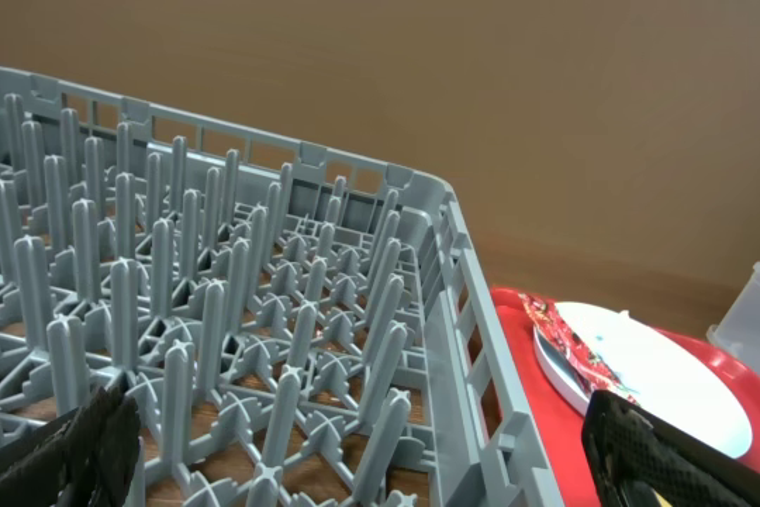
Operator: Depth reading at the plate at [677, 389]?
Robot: About 0.417 meters
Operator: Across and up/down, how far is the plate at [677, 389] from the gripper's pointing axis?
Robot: 0.292 meters to the right, 0.223 meters down
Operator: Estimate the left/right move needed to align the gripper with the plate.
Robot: 0.292 meters to the right
